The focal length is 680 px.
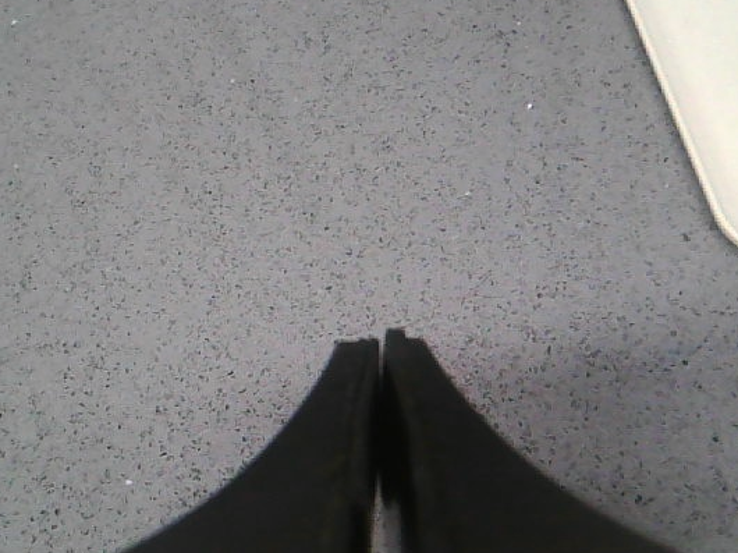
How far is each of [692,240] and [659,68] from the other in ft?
0.31

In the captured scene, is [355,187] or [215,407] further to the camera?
[355,187]

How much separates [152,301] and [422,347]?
295mm

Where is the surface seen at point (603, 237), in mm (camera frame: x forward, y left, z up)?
(333, -115, 19)

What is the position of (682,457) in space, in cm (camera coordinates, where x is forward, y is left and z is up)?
(29.0, -13.0, -7.5)

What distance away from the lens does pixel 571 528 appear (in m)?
0.07

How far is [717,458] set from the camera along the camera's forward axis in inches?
11.29

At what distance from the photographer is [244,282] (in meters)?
0.38

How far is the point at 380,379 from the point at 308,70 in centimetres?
33.6

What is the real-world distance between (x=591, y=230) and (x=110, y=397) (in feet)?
0.86

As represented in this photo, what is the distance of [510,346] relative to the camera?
1.066 feet

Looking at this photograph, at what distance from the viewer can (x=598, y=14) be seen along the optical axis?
0.38m

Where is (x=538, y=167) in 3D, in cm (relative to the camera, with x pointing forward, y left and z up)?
(35.6, -8.9, 5.7)

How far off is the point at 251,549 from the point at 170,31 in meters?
0.46

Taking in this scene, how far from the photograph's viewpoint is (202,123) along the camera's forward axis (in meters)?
0.42

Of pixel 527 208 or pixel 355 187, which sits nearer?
pixel 527 208

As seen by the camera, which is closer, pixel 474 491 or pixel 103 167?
pixel 474 491

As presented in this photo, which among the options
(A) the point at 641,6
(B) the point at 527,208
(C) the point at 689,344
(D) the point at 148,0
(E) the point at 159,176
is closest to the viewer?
(C) the point at 689,344

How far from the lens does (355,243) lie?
14.42 inches

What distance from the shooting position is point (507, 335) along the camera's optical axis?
32.7 cm

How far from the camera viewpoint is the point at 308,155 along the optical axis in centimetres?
39.6

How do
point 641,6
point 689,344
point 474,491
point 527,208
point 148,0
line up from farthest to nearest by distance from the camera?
point 148,0, point 641,6, point 527,208, point 689,344, point 474,491

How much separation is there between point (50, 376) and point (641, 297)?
31.0 centimetres
